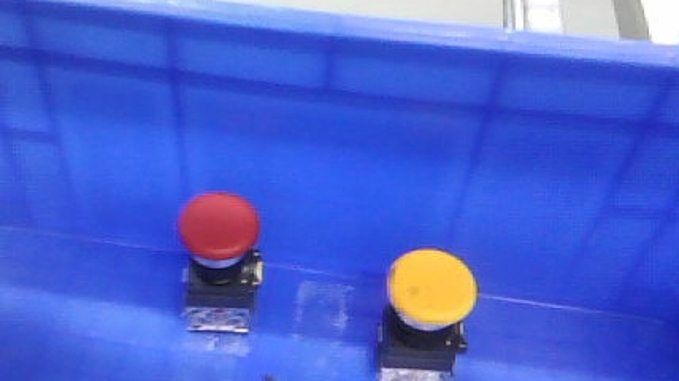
<question>What would you say the width of the red button at (219, 226) is?
A: 79 mm
B: 38 mm</question>
<answer>B</answer>
<question>Can I get the width of the yellow button at (432, 286)?
A: 26 mm
B: 38 mm</question>
<answer>B</answer>
